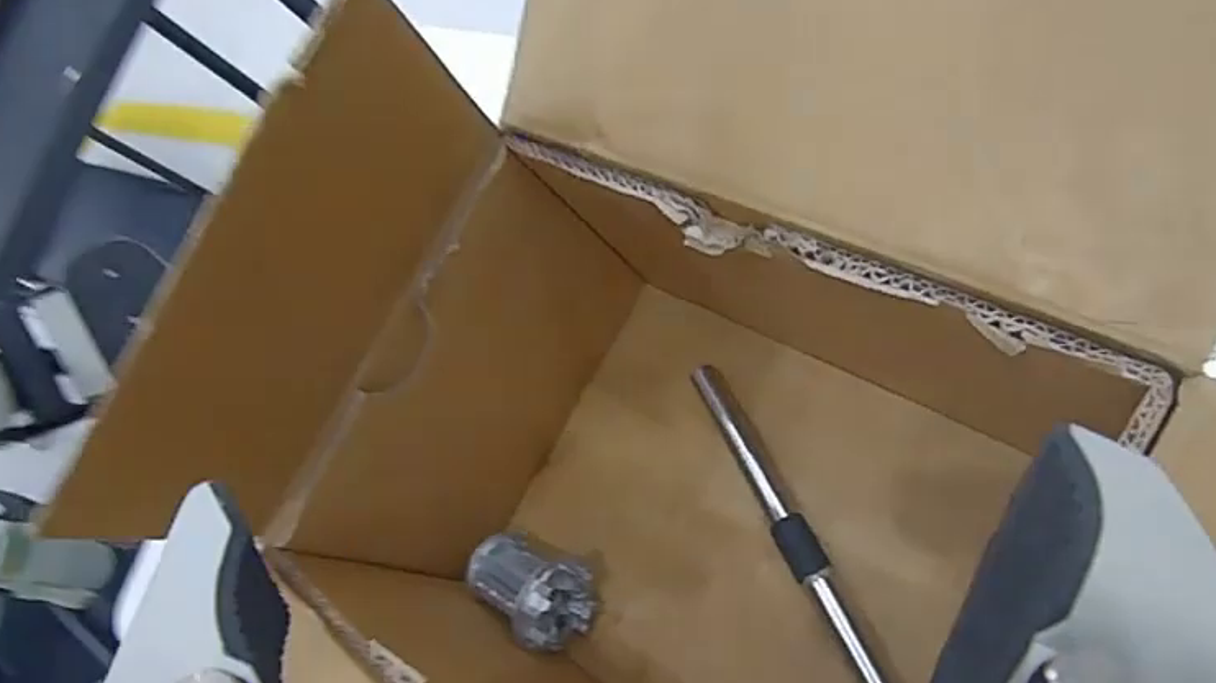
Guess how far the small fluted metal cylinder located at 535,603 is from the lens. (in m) It's roughly 0.400 meters from the lens.
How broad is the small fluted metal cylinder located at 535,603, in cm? Close to 4.4 centimeters.
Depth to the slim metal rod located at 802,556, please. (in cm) 39.1 centimeters, roughly.
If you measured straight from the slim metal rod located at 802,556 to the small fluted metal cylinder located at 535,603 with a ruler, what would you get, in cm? About 13.5 centimeters apart.
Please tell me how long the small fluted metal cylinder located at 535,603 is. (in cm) I'd put the small fluted metal cylinder located at 535,603 at 7.4 centimeters.
